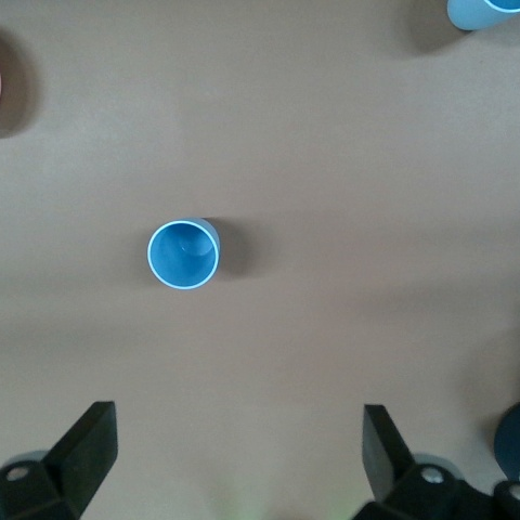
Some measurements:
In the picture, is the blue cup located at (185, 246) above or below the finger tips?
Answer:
above
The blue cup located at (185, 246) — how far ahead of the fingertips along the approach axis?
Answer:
approximately 413 mm
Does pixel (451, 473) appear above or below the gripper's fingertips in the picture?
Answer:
below
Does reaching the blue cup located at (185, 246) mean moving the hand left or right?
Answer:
left
